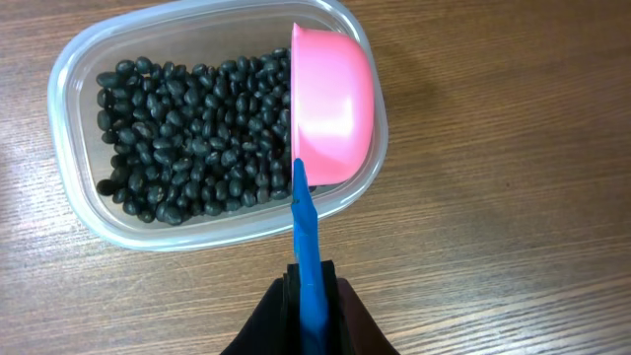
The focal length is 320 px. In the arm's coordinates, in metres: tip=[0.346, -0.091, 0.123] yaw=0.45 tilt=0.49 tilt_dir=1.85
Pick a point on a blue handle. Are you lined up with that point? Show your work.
Blue handle: at (314, 305)
Going straight down, the gripper lands at: (311, 294)
Offset right in the image: about -0.001 m
Offset up in the image: about 0.004 m
Image right, in the arm's axes = (cos(yaw), sin(yaw)) = (cos(0.45), sin(0.45)) = (0.900, 0.435)
Image up, in the arm's axes = (-sin(yaw), cos(yaw)) = (-0.435, 0.900)
Move = offset right * image right + offset up * image up = -0.001 * (0.900, 0.435) + 0.004 * (-0.435, 0.900) = (-0.003, 0.003) m
Target = tip + move = (0.346, -0.091) + (-0.003, 0.003) = (0.343, -0.088) m
Length of the move = sqrt((-0.003)^2 + 0.003^2) = 0.004 m
Lined up (within 0.02 m)? 0.004 < 0.02, so yes
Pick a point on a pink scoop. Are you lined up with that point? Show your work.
Pink scoop: at (331, 73)
Going straight down, the gripper lands at: (311, 294)
Offset right in the image: about 0.010 m
Offset up in the image: about 0.081 m
Image right, in the arm's axes = (cos(yaw), sin(yaw)) = (cos(0.45), sin(0.45)) = (0.900, 0.435)
Image up, in the arm's axes = (-sin(yaw), cos(yaw)) = (-0.435, 0.900)
Move = offset right * image right + offset up * image up = 0.010 * (0.900, 0.435) + 0.081 * (-0.435, 0.900) = (-0.026, 0.077) m
Target = tip + move = (0.346, -0.091) + (-0.026, 0.077) = (0.320, -0.014) m
Length of the move = sqrt((-0.026)^2 + 0.077^2) = 0.081 m
Lined up (within 0.02 m)? 0.081 >= 0.02, so no
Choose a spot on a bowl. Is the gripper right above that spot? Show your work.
Bowl: at (189, 33)
Going straight down, the gripper lands at: (311, 294)
Offset right in the image: about -0.059 m
Offset up in the image: about 0.114 m
Image right, in the arm's axes = (cos(yaw), sin(yaw)) = (cos(0.45), sin(0.45)) = (0.900, 0.435)
Image up, in the arm's axes = (-sin(yaw), cos(yaw)) = (-0.435, 0.900)
Move = offset right * image right + offset up * image up = -0.059 * (0.900, 0.435) + 0.114 * (-0.435, 0.900) = (-0.103, 0.077) m
Target = tip + move = (0.346, -0.091) + (-0.103, 0.077) = (0.243, -0.014) m
Length of the move = sqrt((-0.103)^2 + 0.077^2) = 0.129 m
Lined up (within 0.02 m)? 0.129 >= 0.02, so no
